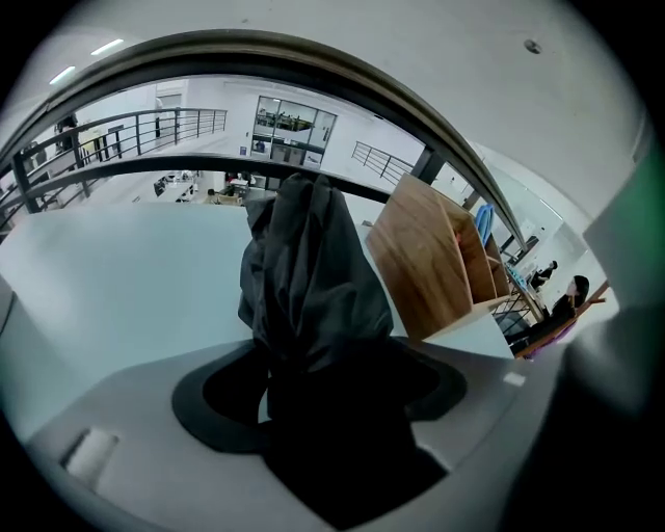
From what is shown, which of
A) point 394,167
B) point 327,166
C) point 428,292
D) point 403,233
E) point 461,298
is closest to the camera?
point 461,298

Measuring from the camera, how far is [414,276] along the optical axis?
13.9 cm

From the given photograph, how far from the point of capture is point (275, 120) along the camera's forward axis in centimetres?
488.9

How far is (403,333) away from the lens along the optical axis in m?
0.144

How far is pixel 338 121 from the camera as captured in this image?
526.2 centimetres

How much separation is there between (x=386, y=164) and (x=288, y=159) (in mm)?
4491

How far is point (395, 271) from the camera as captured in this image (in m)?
0.161

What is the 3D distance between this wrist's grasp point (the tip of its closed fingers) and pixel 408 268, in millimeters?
93

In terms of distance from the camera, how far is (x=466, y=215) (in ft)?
0.517

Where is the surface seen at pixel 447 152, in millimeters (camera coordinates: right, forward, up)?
(290, 282, 271)

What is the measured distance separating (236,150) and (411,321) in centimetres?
819.7

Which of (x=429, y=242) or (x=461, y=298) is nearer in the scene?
(x=461, y=298)

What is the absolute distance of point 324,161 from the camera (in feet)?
21.329

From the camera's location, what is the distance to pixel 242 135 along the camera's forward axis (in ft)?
16.221

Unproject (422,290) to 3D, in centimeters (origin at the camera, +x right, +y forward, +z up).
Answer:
(8.5, 12.9, -2.5)

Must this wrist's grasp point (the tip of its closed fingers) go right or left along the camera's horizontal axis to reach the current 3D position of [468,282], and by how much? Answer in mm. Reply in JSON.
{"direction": "right", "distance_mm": 97}

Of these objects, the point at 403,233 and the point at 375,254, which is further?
the point at 375,254

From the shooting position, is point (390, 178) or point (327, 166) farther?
point (327, 166)

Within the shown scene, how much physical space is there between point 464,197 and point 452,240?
3.747 meters

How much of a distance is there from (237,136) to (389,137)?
19.559ft

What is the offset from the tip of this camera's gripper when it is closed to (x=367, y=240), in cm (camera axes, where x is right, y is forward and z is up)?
(4.2, 8.9, 8.2)

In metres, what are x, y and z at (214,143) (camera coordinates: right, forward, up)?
(-4.087, 4.044, 4.254)

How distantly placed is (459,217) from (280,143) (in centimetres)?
800.2

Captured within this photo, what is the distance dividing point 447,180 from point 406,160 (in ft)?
4.505

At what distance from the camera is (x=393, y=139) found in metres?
4.283

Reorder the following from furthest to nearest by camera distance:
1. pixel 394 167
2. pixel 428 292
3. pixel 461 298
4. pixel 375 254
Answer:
pixel 394 167 → pixel 375 254 → pixel 428 292 → pixel 461 298
